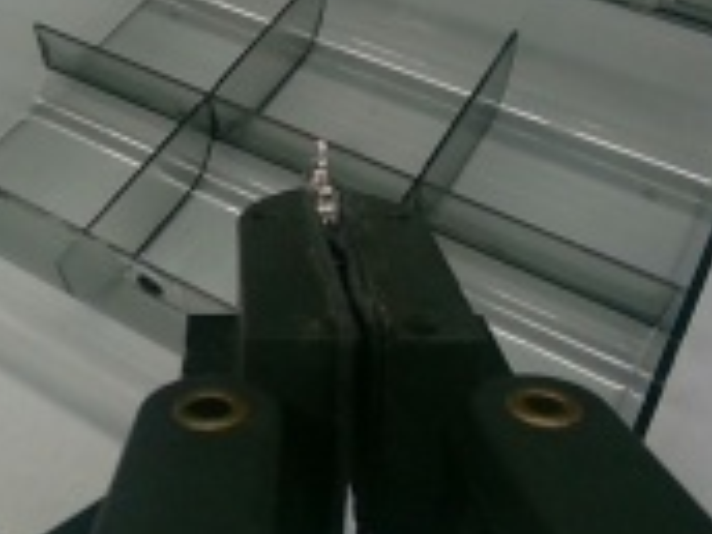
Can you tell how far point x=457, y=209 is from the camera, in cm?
22.6 cm.
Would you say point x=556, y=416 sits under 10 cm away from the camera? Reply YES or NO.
YES.
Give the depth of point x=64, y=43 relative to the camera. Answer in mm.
241 mm.
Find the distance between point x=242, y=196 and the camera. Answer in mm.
241 mm.
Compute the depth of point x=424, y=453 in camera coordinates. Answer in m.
0.080 m.
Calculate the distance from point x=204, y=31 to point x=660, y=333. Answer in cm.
16.3 cm.
